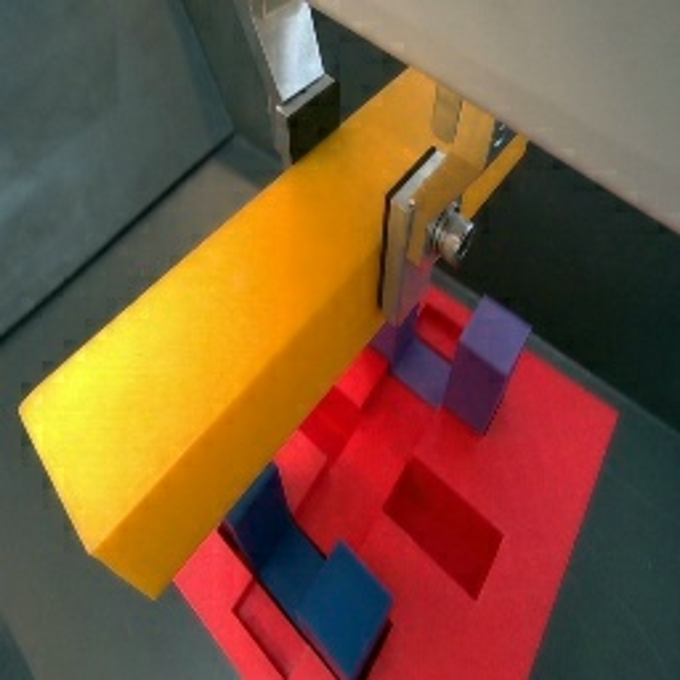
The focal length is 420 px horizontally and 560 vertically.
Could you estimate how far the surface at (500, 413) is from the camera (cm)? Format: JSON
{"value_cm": 27.0}

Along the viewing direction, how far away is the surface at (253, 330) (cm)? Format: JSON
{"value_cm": 10.2}

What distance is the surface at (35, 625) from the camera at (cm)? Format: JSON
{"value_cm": 27.5}

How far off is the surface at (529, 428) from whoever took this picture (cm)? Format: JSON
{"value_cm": 26.4}

